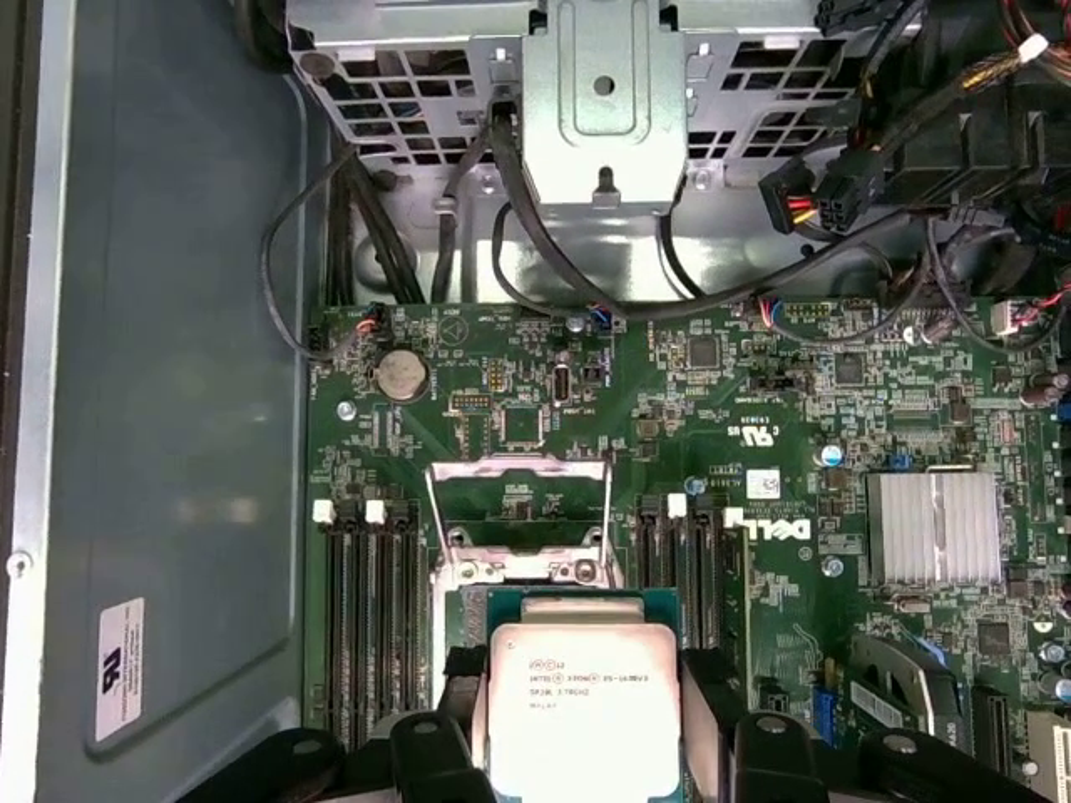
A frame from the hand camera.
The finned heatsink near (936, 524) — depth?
24.9 cm, roughly.
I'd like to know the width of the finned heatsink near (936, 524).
I'd put it at 4.7 cm.
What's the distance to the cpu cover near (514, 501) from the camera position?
The camera is 26.7 cm from the cpu cover near (514, 501).
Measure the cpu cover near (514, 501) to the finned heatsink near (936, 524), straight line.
Around 16.2 cm, point to point.
